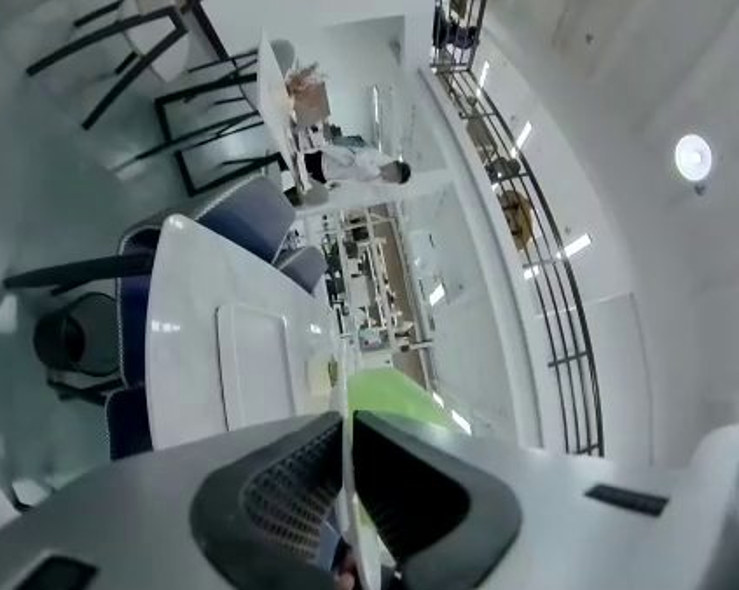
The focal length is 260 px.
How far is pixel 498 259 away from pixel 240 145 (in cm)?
326.6

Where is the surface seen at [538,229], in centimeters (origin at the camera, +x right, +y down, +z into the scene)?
(260.7, -97.6, 363.7)

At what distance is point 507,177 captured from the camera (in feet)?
12.201

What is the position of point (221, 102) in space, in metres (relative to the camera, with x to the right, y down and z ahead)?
(-1.337, -1.773, 1.849)

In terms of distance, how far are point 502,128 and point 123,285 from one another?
17.358 feet

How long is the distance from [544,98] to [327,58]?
14.504 feet

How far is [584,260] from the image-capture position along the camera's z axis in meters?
4.211

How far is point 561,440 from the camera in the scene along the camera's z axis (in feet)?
9.393

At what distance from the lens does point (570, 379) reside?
299.9 centimetres

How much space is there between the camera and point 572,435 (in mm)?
2870

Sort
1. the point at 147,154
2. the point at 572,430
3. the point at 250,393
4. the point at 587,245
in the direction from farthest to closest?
the point at 587,245 > the point at 572,430 > the point at 147,154 > the point at 250,393

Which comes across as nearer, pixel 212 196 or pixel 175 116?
pixel 212 196

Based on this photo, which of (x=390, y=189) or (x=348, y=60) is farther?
(x=348, y=60)

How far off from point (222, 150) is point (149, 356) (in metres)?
2.376

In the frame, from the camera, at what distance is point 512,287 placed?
3018 mm

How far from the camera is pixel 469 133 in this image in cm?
396.5

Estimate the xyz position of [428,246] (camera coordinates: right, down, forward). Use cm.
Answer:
(76.3, -61.1, 330.8)

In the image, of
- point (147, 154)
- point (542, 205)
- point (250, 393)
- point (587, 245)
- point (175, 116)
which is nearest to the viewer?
point (250, 393)

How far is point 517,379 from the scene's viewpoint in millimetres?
2888

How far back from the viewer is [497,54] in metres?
4.648

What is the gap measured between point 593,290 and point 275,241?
5.144m

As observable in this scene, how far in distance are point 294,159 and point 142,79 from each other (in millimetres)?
1094

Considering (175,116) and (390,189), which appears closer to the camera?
(175,116)
